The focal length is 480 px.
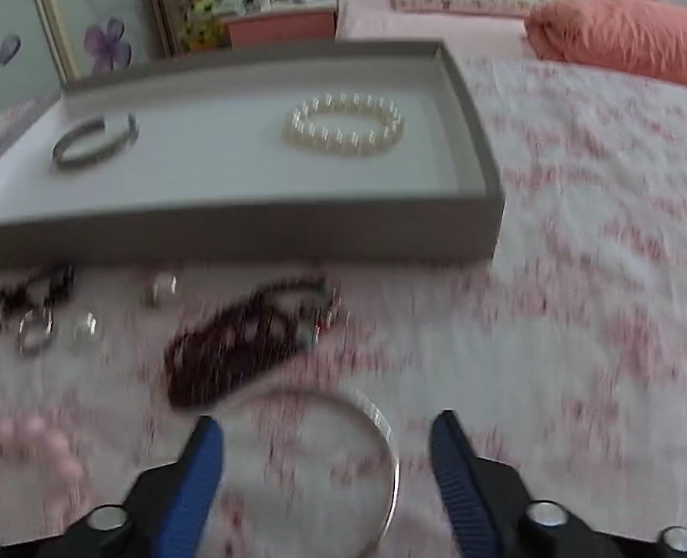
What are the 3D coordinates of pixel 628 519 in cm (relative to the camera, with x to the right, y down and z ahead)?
(8.9, 7.2, 11.4)

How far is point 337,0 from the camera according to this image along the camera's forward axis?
171.9cm

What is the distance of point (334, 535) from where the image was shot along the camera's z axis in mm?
122

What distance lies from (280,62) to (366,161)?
14.2 centimetres

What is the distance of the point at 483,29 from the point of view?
1.359 meters

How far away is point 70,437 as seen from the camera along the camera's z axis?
146 millimetres

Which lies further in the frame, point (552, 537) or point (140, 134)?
point (140, 134)

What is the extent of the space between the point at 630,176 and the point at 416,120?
13.7 cm

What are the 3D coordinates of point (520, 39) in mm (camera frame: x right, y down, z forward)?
(562, -761, 1303)

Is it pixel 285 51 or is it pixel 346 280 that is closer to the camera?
pixel 346 280

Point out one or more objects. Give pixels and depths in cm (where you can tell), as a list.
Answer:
- thin silver bangle (395,474)
- white pearl bracelet (345,123)
- grey tray (213,235): 19.0 cm
- dark red necklace (244,347)
- silver cuff (93,142)
- pink bead bracelet (20,459)

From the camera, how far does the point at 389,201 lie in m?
0.172

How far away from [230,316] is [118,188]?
0.138 metres

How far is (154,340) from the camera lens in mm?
177

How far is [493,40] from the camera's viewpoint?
1.287 meters

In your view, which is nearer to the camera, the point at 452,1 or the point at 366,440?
the point at 366,440

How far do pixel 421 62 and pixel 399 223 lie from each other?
0.204m

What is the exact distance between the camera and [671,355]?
15.4cm
